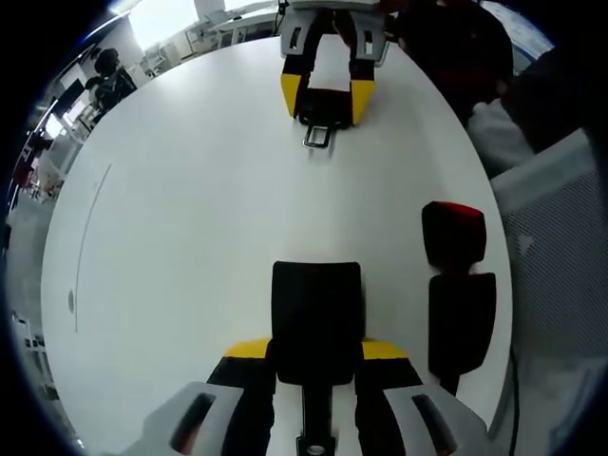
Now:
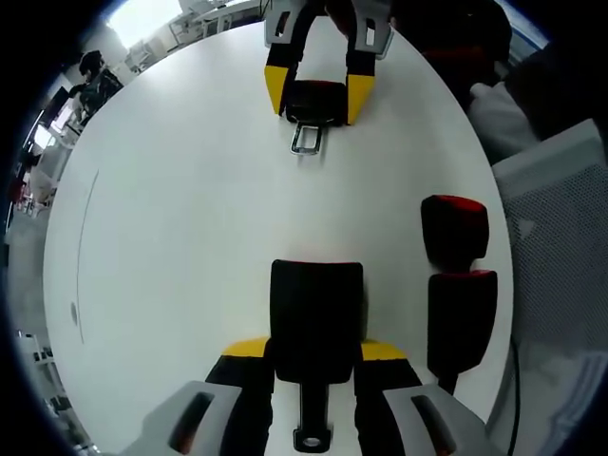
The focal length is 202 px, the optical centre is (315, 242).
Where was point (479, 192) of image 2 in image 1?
[476, 199]
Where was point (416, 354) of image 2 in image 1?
[417, 356]
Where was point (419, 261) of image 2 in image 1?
[420, 263]
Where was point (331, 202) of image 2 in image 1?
[334, 205]
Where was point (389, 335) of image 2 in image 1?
[391, 336]
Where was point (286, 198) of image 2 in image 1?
[291, 200]
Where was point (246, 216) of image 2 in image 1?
[251, 216]
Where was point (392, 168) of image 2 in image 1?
[394, 175]
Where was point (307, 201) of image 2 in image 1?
[311, 204]
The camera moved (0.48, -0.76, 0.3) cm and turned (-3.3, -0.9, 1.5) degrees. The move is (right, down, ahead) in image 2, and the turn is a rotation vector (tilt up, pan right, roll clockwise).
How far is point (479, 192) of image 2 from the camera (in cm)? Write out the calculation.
Match in image 1: (476, 199)
Lens distortion: too large to triangulate
Estimated depth: about 14.3 cm
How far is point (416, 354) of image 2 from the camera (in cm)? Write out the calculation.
Match in image 1: (417, 356)
Lens distortion: too large to triangulate
Estimated depth: about 12.0 cm
